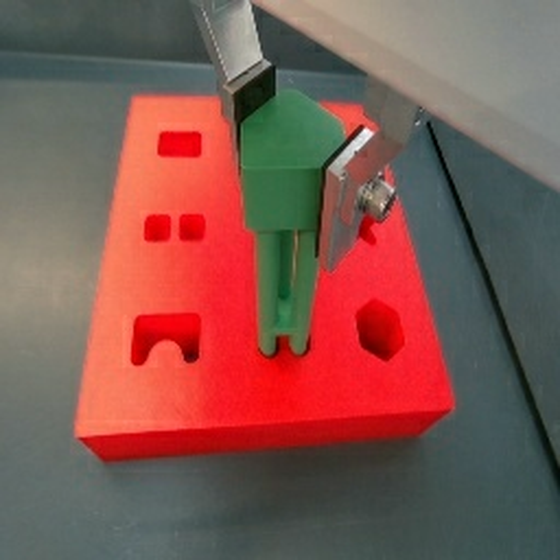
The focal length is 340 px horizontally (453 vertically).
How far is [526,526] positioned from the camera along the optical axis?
0.24 meters

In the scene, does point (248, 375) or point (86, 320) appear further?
point (86, 320)

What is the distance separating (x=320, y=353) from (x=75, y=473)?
17.1 centimetres

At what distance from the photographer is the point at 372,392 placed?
0.21m

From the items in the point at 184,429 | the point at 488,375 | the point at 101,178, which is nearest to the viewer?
the point at 184,429

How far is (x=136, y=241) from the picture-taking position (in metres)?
0.24

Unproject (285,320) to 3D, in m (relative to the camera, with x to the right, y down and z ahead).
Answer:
(0.007, 0.018, 0.199)

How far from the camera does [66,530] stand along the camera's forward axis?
208mm

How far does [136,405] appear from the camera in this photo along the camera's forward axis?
19.6cm

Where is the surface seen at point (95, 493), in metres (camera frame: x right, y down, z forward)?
(-0.115, 0.103, 0.218)

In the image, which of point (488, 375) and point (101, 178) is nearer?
point (488, 375)

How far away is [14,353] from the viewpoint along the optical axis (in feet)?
0.82

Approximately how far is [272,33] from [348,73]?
0.357 feet

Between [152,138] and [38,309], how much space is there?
136 millimetres

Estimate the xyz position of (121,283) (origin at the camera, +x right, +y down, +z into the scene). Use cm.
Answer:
(-10.2, 0.2, 22.7)

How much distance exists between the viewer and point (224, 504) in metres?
0.22

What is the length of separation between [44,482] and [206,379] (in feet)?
0.39

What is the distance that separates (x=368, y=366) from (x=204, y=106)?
0.22m

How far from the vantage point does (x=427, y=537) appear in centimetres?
23.0

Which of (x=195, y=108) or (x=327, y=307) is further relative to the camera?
(x=195, y=108)

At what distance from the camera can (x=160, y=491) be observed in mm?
223

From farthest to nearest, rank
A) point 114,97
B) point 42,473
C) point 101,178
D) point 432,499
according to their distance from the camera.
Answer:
1. point 114,97
2. point 101,178
3. point 432,499
4. point 42,473

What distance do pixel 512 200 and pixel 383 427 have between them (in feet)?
0.73
